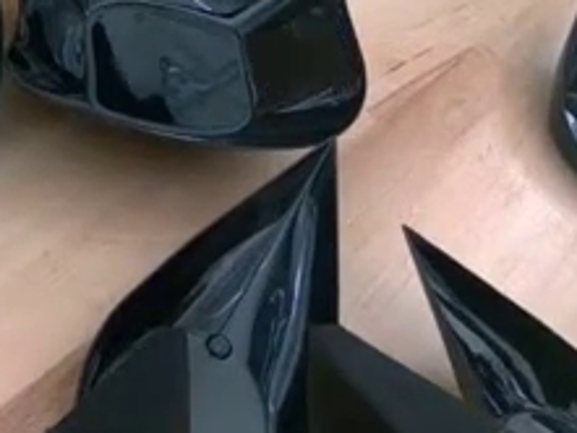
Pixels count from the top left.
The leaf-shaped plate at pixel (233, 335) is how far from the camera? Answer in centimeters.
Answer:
17.3
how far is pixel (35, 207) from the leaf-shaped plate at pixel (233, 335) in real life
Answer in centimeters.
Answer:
5.2
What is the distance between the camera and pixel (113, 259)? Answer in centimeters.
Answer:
18.3
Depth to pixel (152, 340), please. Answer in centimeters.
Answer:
10.0
